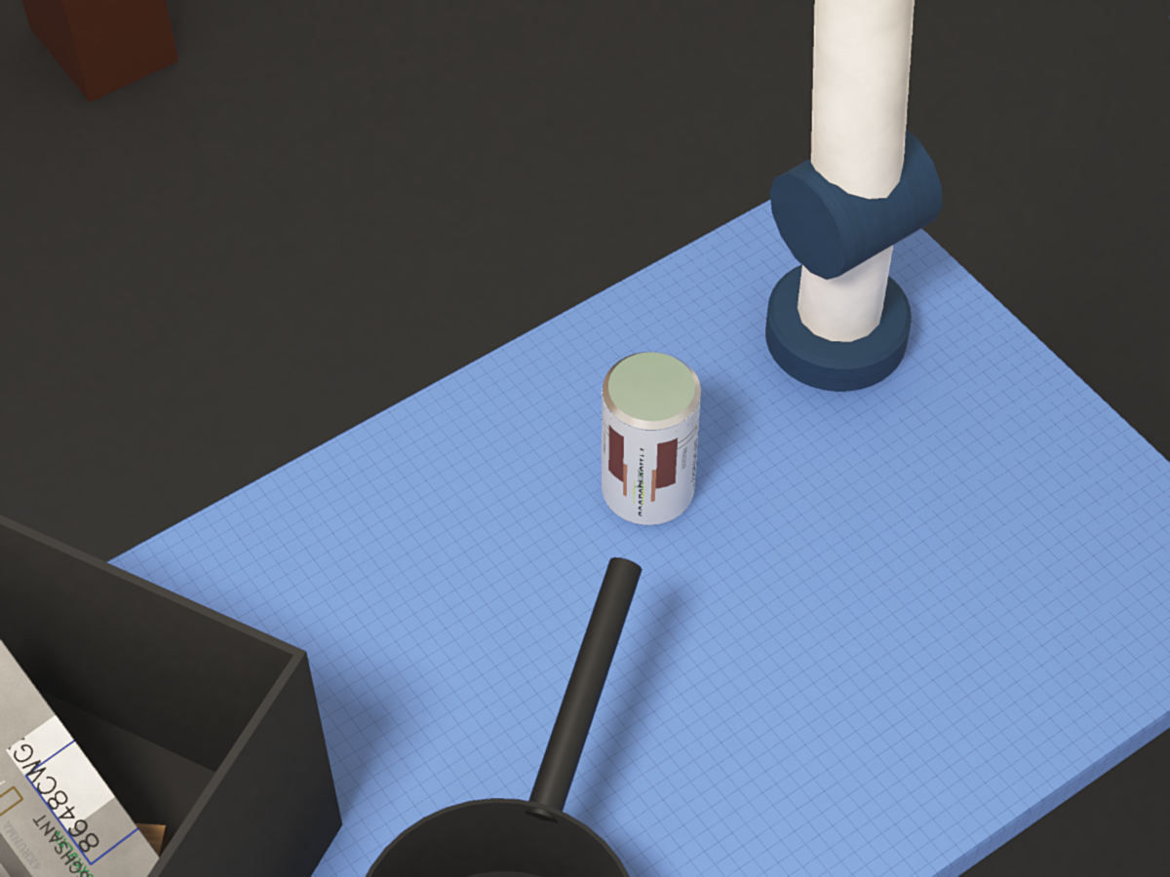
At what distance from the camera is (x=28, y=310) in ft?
9.280

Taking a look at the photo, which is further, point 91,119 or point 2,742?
point 91,119

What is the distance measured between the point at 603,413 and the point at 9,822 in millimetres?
469

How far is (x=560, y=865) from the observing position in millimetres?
1362

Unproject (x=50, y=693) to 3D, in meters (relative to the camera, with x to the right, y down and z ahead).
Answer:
(-0.356, 0.170, 1.461)

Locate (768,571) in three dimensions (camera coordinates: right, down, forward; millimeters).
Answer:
(128, 92, 1523)

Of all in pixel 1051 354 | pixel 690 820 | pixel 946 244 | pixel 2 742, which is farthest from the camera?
pixel 946 244

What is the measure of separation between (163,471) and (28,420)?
19.2cm

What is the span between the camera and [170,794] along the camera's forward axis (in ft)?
4.660

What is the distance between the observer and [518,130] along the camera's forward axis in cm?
301.4

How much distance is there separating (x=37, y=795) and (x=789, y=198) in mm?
633

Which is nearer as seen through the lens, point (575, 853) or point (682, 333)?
point (575, 853)

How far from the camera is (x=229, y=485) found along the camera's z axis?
266.6cm

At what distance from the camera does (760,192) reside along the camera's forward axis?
9.661 ft

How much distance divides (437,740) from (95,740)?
0.225 metres

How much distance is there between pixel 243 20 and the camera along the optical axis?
3.141 metres

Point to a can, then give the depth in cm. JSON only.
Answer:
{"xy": [649, 437], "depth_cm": 145.5}

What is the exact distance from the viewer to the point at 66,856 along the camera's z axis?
1.279 meters
